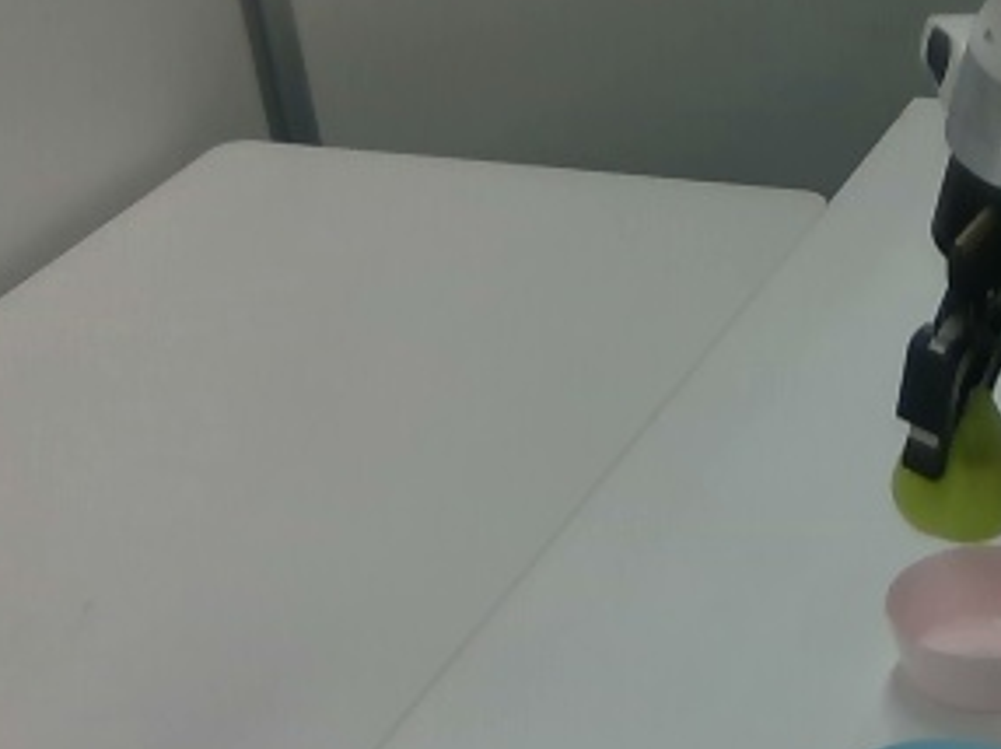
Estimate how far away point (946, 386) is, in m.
1.03
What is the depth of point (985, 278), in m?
1.02
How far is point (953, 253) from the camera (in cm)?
102.3
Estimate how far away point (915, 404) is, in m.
1.06
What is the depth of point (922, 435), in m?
1.09
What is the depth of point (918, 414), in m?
1.06
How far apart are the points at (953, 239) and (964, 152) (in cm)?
4.8
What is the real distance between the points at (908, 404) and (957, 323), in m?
0.05
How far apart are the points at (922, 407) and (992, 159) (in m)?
0.14
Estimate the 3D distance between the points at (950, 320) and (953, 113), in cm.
9.9
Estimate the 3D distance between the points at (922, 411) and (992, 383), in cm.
8.5
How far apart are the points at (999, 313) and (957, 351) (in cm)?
4.6
